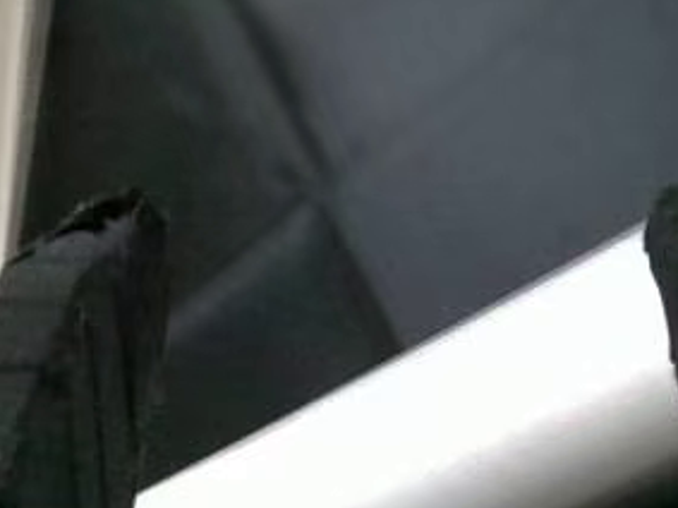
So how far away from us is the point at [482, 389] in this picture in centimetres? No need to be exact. 18 cm
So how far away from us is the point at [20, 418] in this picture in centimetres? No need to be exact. 7 cm
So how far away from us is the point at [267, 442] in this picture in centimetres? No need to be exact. 20 cm
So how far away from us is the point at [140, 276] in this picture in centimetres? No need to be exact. 9 cm
